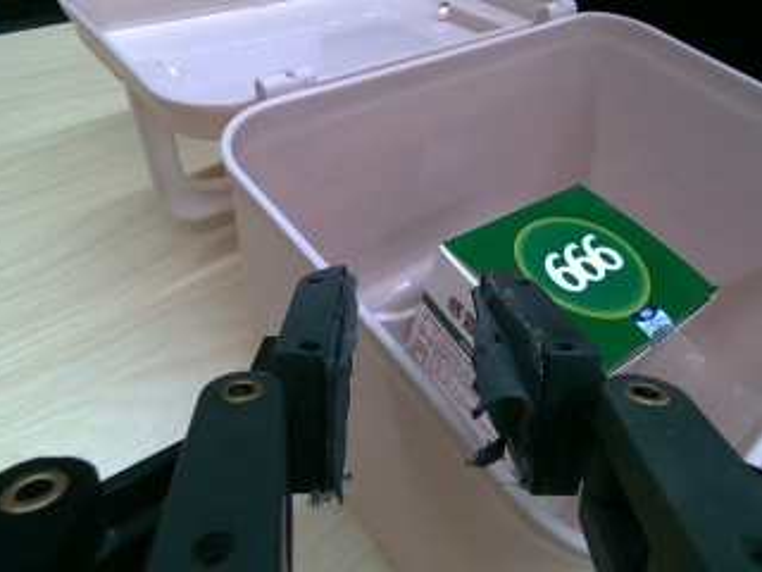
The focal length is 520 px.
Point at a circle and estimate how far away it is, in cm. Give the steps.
Position in the image: (579, 260)
Endpoints: (536, 221), (634, 311)
Size in the image = √((634 - 536)² + (311 - 221)²) = 133 px
Actual size ≈ 5.3 cm
Distance from the camera = focal length × actual size / size in the image = 520 × 5.3 / 133 = 20.7 cm
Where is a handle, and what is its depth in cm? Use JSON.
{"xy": [194, 196], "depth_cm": 26.7}
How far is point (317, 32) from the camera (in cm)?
31.3
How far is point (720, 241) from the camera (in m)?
0.252
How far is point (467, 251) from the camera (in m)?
0.204
